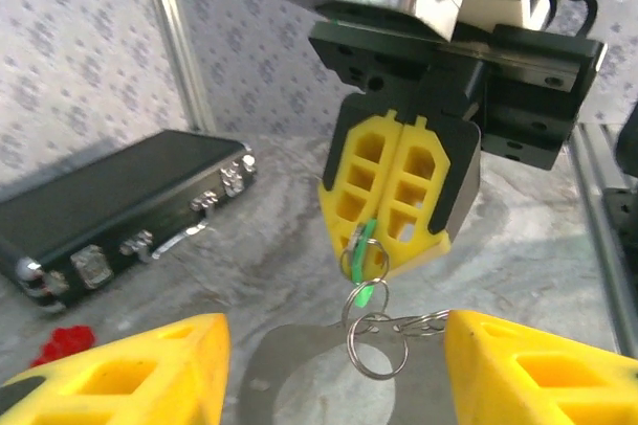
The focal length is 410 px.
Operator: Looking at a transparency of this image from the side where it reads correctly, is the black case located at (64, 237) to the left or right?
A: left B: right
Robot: A
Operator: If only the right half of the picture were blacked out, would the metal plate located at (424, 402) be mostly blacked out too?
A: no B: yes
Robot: B
